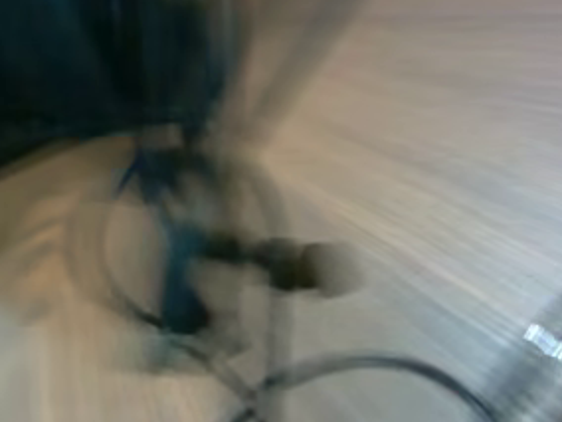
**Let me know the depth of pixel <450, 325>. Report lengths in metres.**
About 0.297 m.

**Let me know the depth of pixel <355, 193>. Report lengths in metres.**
About 0.400 m.

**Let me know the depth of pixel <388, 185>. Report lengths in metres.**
About 0.385 m.

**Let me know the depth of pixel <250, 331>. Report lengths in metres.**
About 0.383 m.

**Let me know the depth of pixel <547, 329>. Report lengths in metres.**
About 0.269 m.

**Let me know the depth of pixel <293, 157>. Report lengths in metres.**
About 0.474 m.

